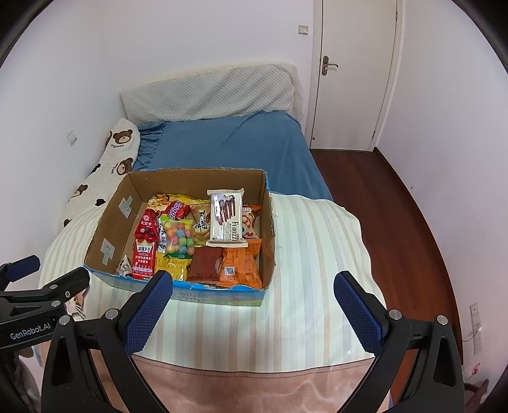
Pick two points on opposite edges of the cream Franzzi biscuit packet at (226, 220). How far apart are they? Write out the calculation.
Physical size ≈ 11.1 cm
Edge pixels: (226, 189), (226, 247)
Size in the image = 247 - 189 = 58 px
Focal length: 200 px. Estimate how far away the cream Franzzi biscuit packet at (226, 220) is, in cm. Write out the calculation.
Depth = focal length · physical size / size in the image = 200 · 11.1 / 58 = 38.3 cm
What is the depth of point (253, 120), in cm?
140.2
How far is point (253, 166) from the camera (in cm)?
107.4
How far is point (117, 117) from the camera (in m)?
1.257
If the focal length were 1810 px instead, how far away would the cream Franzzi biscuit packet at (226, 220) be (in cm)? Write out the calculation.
Depth = focal length · physical size / size in the image = 1810 · 11.1 / 58 = 346.4 cm
